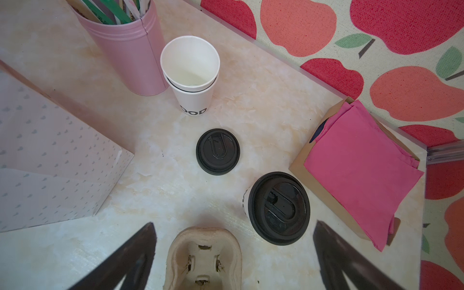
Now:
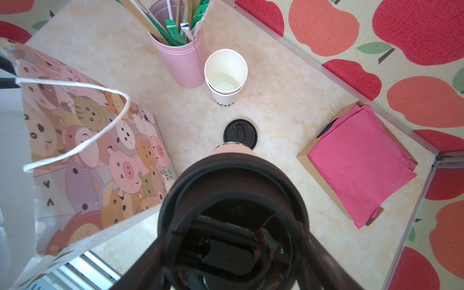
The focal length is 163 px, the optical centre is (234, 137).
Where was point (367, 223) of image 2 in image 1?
[387, 242]
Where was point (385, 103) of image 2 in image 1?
[368, 101]
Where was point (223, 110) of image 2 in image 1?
[194, 120]
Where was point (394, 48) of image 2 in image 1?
[375, 39]
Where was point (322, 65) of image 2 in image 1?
[301, 67]
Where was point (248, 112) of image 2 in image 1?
[226, 120]
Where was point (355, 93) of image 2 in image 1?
[338, 93]
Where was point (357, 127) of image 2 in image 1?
[350, 127]
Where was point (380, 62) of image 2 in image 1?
[360, 56]
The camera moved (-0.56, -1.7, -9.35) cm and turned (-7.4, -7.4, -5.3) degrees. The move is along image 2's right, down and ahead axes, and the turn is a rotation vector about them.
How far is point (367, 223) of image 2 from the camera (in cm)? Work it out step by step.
In image 1: (387, 242)
Lens distortion: small, but non-square pixels can throw off triangulation
Estimated depth ≈ 37.2 cm
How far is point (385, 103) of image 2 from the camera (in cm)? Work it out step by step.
In image 1: (368, 101)
Lens distortion: small
Without the rotation = (368, 101) rotated by (7.4, 7.4, 5.3) degrees = (418, 88)
Disparity in x = 418 − 385 = 33 px
Pixels from centre = 418 − 234 = 184 px
Depth = (focal length × move right − pixels from centre × move ahead) ÷ disparity = (163 × (-0.56) − 184 × (-9.35)) ÷ 33 = (-91.28 − (-1720.4)) ÷ 33 = 1629.12 ÷ 33 = 49.4 cm
